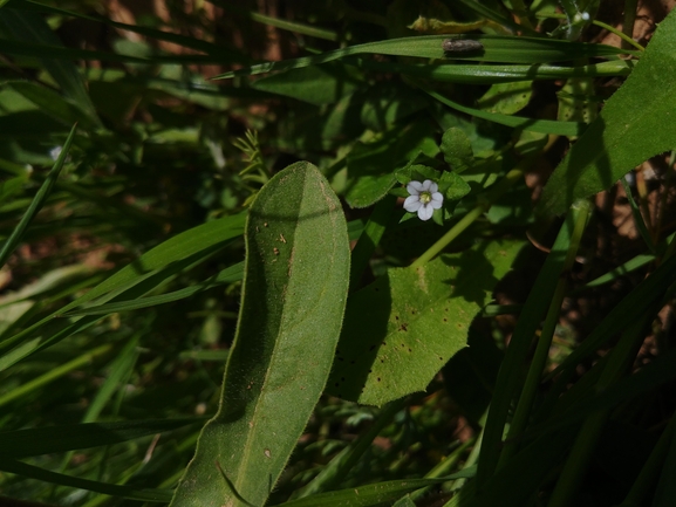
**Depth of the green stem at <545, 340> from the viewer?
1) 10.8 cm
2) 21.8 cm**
2) 21.8 cm

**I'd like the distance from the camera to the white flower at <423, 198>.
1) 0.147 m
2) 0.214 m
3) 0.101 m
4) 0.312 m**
2) 0.214 m

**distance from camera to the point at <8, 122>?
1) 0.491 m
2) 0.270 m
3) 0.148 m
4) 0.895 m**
2) 0.270 m

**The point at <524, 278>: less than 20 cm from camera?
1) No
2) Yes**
1) No

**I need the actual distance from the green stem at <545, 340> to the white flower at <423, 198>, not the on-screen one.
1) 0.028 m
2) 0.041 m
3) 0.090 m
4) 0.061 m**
2) 0.041 m

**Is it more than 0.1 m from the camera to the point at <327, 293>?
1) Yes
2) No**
1) Yes

